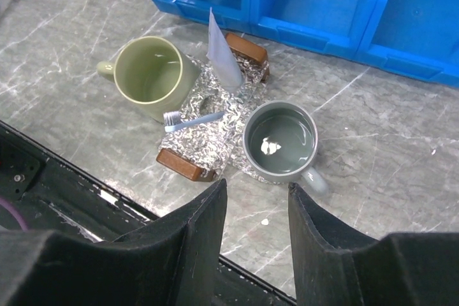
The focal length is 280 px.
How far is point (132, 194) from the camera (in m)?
0.42
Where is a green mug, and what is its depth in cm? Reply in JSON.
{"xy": [153, 73], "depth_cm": 41.8}
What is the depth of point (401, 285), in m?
0.03
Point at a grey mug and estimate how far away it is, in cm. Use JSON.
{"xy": [280, 130], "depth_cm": 40.1}
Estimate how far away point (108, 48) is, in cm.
45.4
